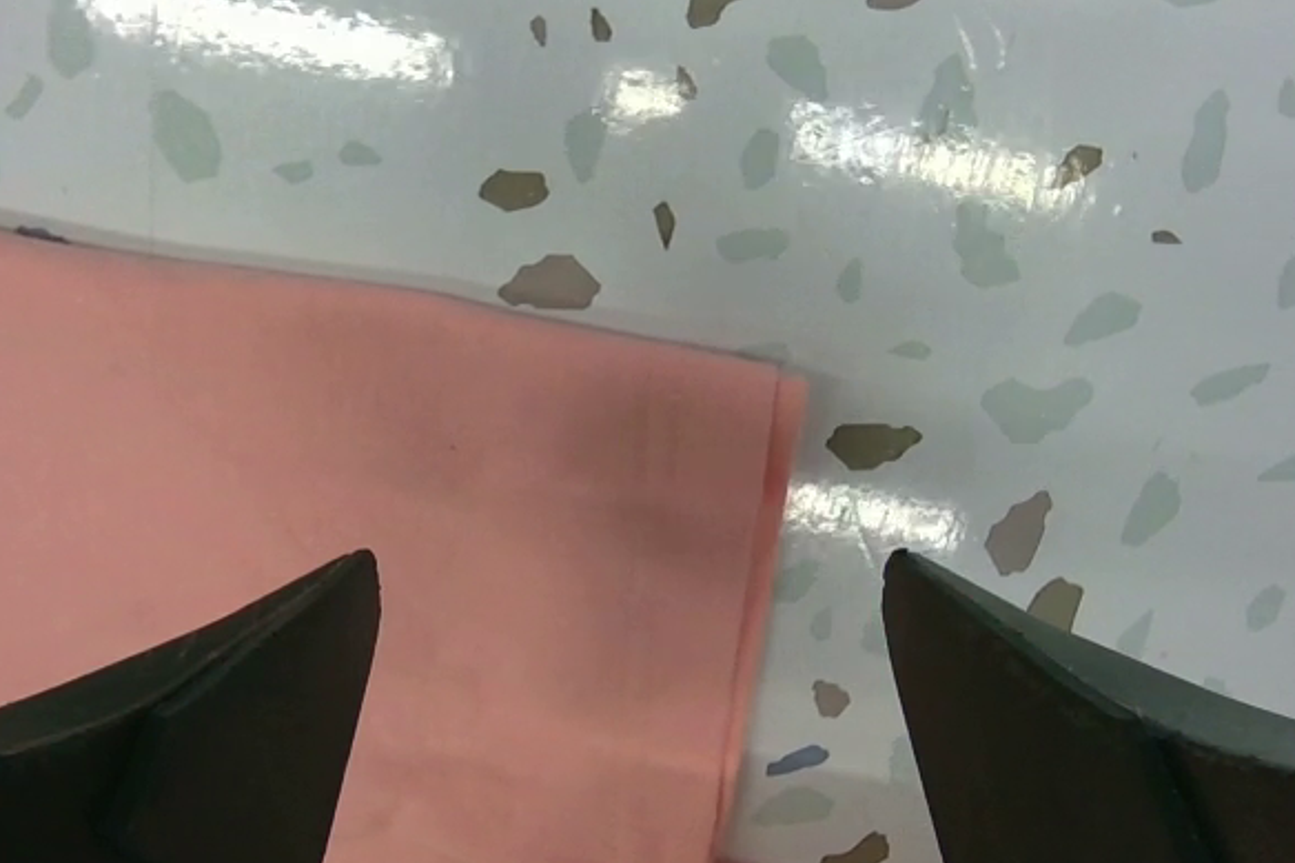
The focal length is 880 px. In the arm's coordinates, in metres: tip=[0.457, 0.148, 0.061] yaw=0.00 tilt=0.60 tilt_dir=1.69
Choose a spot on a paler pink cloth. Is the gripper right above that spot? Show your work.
Paler pink cloth: pixel (147, 440)
Going straight down, the gripper lands at: (647, 483)
Gap right in the picture ≈ -0.118 m
Gap up in the picture ≈ 0.008 m
Picture right, in the arm's axes = (cos(yaw), sin(yaw)) = (cos(0.00), sin(0.00)) = (1.000, 0.000)
Picture up, in the arm's axes = (-sin(yaw), cos(yaw)) = (0.000, 1.000)
Move = gap right × picture right + gap up × picture up = -0.118 × (1.000, 0.000) + 0.008 × (0.000, 1.000) = (-0.118, 0.008) m
New position = tip + move = (0.457, 0.148) + (-0.118, 0.008) = (0.339, 0.156) m
Length of the move = √((-0.118)² + 0.008²) = 0.118 m
Lined up (within 0.02 m)? 0.118 ≥ 0.02, so no
